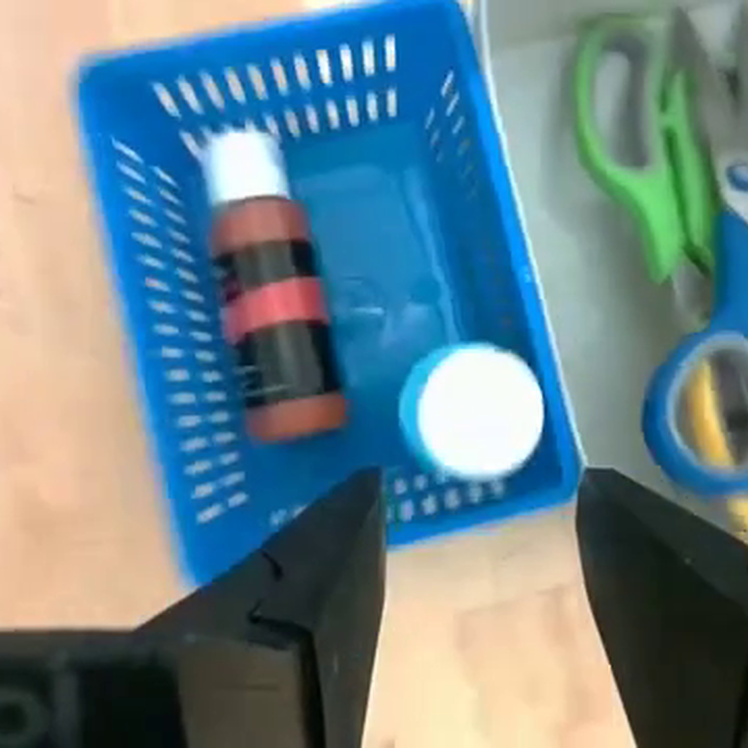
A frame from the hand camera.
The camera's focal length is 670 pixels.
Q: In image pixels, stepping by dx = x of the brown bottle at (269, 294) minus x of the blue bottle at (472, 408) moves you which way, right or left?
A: left
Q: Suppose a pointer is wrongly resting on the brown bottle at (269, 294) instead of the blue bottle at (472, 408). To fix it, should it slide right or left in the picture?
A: right
